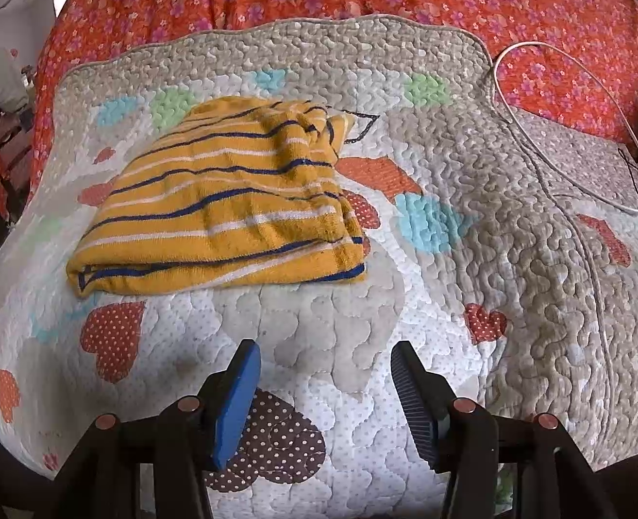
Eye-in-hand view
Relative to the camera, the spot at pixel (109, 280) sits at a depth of 17 centimeters.
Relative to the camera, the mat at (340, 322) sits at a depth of 18 centimeters.
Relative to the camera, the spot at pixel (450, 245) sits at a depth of 28 centimeters.
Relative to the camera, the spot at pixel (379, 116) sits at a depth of 40 centimeters.
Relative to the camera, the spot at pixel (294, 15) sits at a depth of 35 centimeters.
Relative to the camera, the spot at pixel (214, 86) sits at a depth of 40 centimeters.
